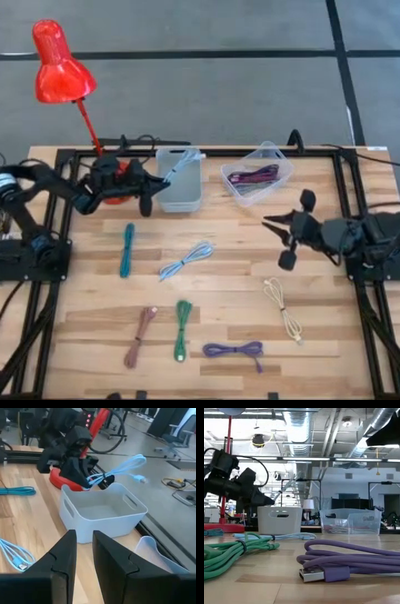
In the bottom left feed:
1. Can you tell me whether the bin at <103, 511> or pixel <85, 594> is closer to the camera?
Pixel <85, 594>.
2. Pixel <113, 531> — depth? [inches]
17 inches.
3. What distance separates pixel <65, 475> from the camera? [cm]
41 centimeters.
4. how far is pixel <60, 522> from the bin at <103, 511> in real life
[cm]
14 centimeters.
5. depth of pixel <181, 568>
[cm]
41 centimeters.
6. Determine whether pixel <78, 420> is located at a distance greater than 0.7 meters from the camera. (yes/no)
No.
